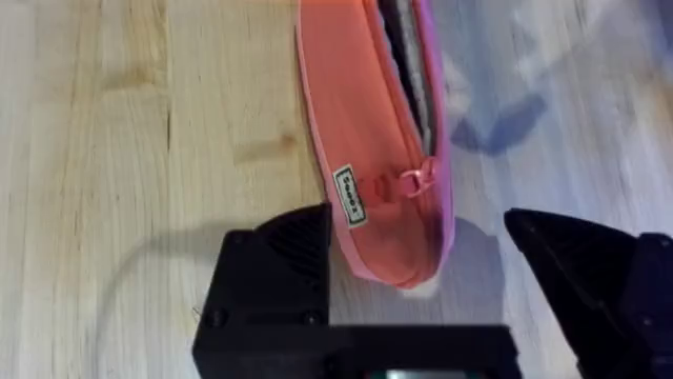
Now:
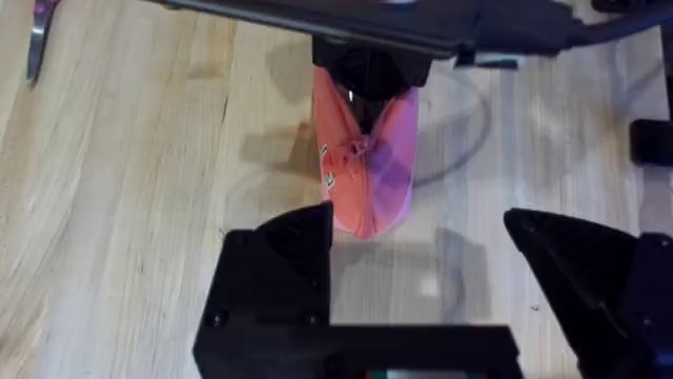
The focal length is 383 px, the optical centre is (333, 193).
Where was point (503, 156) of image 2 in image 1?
[548, 144]
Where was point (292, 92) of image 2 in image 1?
[263, 92]
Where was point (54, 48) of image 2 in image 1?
out of view
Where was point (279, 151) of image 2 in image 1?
[259, 178]
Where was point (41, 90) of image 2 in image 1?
out of view
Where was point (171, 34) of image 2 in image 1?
[65, 25]
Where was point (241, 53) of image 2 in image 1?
[178, 44]
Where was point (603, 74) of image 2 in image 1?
[637, 28]
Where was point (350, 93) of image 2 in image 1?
moved
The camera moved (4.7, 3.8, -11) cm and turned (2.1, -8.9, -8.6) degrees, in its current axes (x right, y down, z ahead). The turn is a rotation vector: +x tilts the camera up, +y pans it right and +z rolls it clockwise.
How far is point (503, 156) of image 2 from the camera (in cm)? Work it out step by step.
Match in image 1: (548, 144)
Lens distortion: small
With the camera's turn undone = (548, 144) rotated by (-2.1, 8.9, 8.6) degrees = (638, 195)
Disparity in x = 638 - 503 = 135 px
Pixels from centre = 638 - 333 = 305 px
Depth = (focal length × move right - pixels from centre × move ahead) / disparity = (383 × 4.7 - 305 × (-11)) / 135 = (1800.1 - (-3355)) / 135 = 5155.1 / 135 = 38.2 cm
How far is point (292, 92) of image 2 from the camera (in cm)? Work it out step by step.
Match in image 1: (263, 92)
Lens distortion: small
With the camera's turn undone = (263, 92) rotated by (-2.1, 8.9, 8.6) degrees = (338, 103)
Disparity in x = 338 - 292 = 46 px
Pixels from centre = 338 - 333 = 5 px
Depth = (focal length × move right - pixels from centre × move ahead) / disparity = (383 × 4.7 - 5 × (-11)) / 46 = (1800.1 - (-55)) / 46 = 1855.1 / 46 = 40.3 cm
